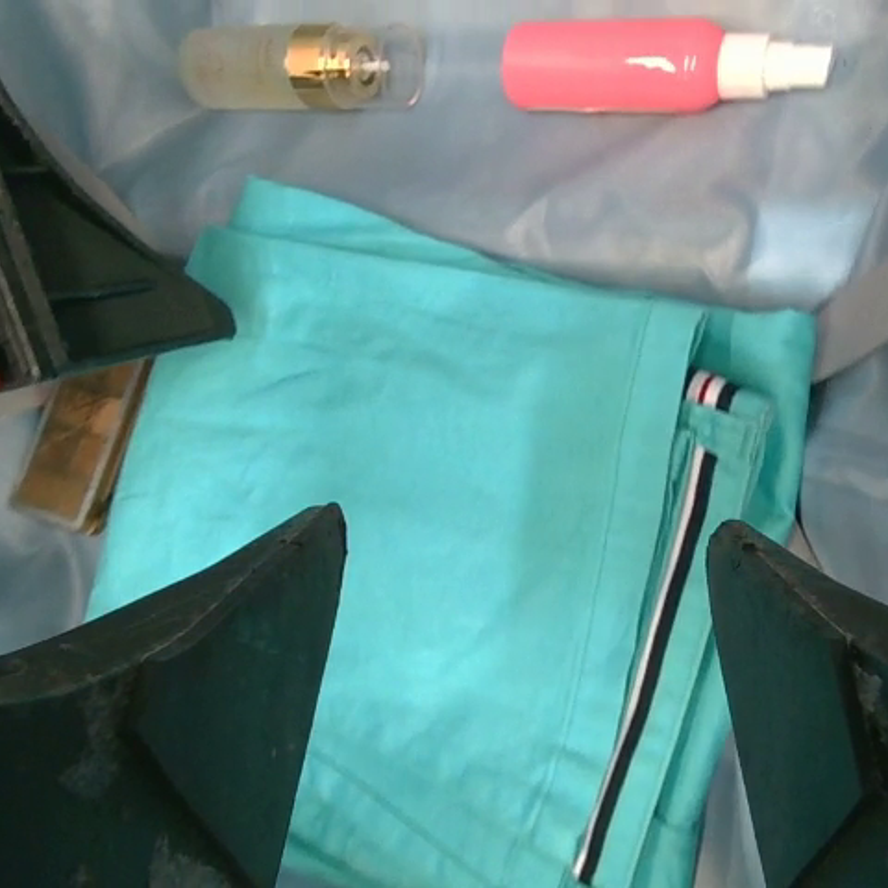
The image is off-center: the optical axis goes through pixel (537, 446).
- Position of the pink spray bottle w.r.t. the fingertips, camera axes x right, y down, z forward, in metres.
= (0.039, -0.160, 0.150)
